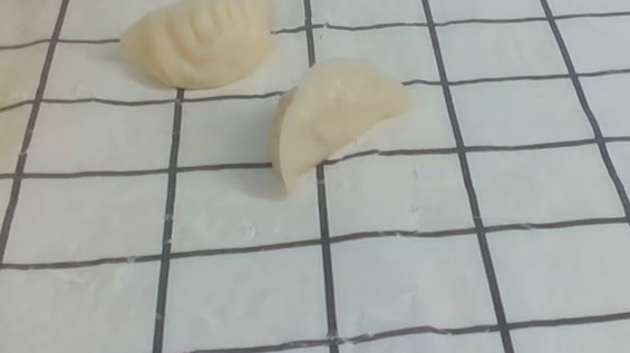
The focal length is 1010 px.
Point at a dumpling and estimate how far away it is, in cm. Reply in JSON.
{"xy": [200, 41], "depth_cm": 35.7}
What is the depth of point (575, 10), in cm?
40.1
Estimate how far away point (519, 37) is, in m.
0.39
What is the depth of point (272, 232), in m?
0.31
